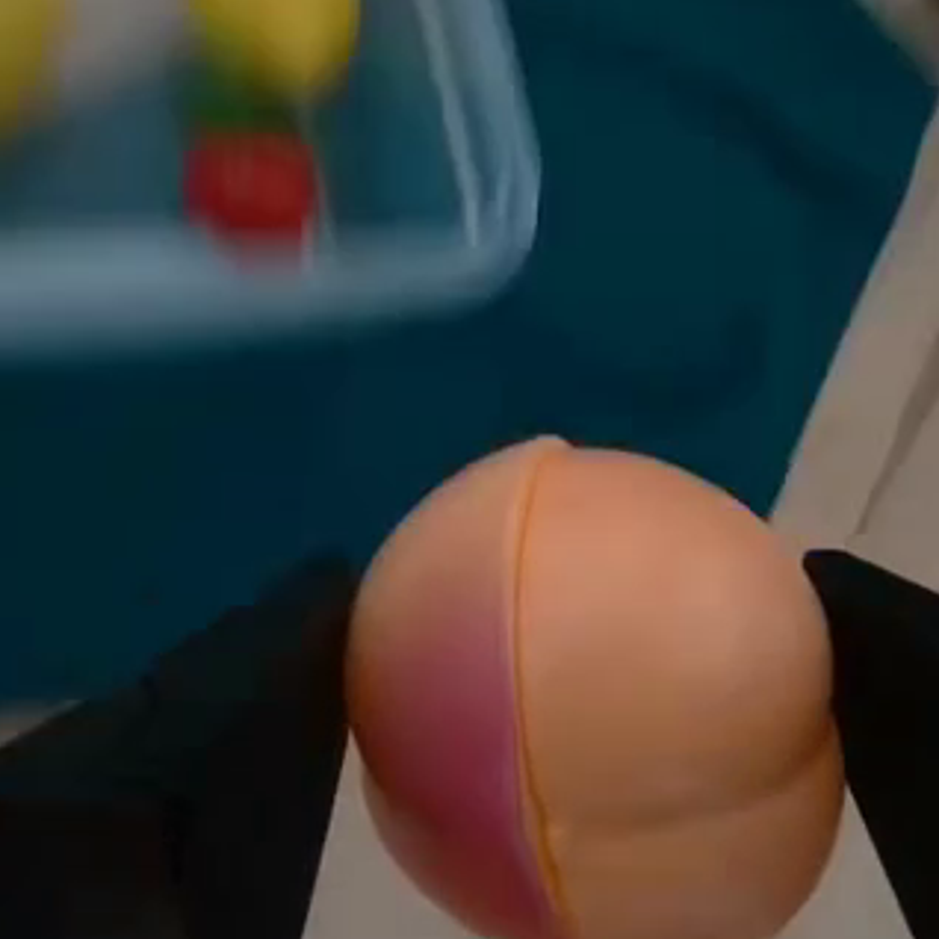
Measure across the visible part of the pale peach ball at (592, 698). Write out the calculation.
Physical span ≈ 4.7 cm
Endpoints: (346, 698), (831, 698)
Span in pixels = 831 − 346 = 485 px
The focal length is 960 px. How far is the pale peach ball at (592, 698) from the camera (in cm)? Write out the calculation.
Distance from the camera = focal length × physical span / span in pixels = 960 × 4.7 / 485 = 9.3 cm
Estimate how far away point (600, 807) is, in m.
0.086
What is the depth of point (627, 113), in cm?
31.3
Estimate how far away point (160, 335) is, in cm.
23.2
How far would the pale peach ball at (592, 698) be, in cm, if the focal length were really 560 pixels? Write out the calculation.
Distance from the camera = focal length × physical span / span in pixels = 560 × 4.7 / 485 = 5.4 cm
